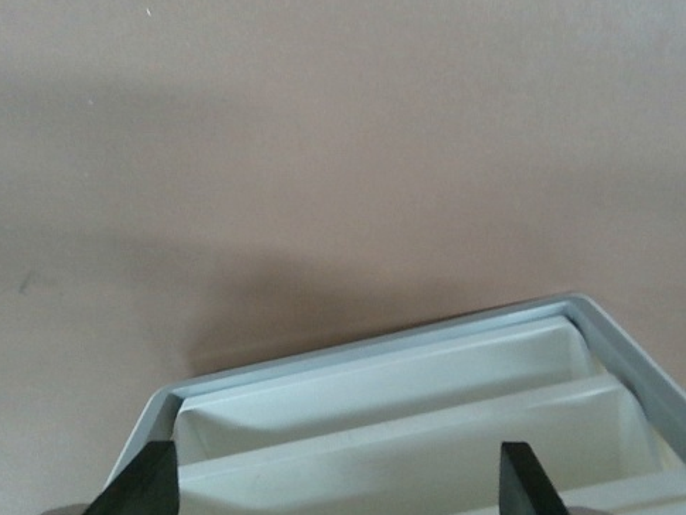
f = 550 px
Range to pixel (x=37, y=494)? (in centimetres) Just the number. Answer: 41.9
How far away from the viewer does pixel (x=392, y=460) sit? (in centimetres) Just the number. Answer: 28.1
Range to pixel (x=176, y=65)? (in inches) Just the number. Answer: 11.8
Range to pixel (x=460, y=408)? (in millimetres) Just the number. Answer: 278
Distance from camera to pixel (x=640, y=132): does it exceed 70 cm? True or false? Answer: False
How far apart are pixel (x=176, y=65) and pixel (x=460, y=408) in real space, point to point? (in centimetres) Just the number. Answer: 23.6
